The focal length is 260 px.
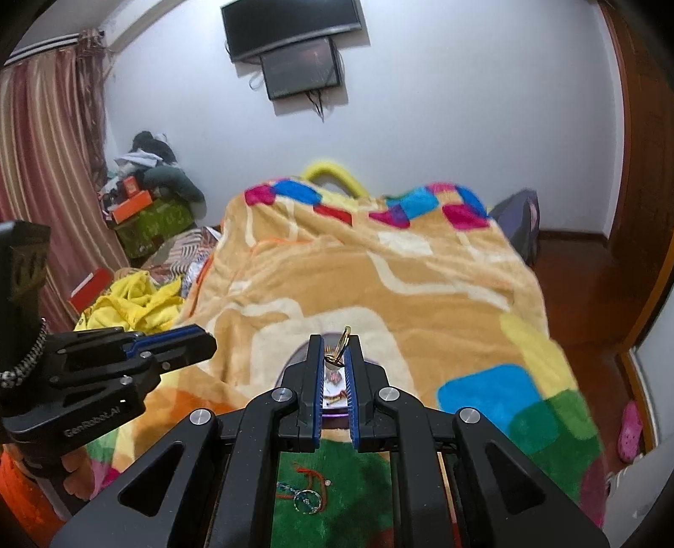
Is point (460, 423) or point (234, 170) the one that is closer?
point (460, 423)

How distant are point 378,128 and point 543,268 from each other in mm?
1198

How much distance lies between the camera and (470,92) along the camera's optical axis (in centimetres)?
98.1

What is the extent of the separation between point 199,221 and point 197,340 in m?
1.92

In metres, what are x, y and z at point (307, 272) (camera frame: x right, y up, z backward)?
(-0.042, 0.003, -0.374)

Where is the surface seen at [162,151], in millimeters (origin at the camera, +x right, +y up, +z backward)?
(-1172, 841, -1344)

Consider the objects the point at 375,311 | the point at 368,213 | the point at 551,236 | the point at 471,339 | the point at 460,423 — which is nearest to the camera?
the point at 460,423

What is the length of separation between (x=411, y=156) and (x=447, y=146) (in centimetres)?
21.4

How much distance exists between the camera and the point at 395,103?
111.6 centimetres

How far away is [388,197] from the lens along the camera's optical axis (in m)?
0.81

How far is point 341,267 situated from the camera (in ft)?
1.22

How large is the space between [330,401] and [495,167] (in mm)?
1516

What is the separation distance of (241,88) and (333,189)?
83.8cm

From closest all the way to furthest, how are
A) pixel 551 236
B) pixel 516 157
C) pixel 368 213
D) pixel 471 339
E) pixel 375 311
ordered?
1. pixel 471 339
2. pixel 375 311
3. pixel 368 213
4. pixel 516 157
5. pixel 551 236

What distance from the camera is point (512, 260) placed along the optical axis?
1.553 ft

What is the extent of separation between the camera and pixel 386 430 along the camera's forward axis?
66mm

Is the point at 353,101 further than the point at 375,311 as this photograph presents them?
Yes

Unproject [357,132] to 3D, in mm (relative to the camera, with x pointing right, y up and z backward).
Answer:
(112, 754, -1252)

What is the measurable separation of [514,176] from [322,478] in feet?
5.36

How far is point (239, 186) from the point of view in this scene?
5.064 feet

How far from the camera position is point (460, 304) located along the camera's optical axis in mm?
300

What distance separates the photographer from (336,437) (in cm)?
19.1
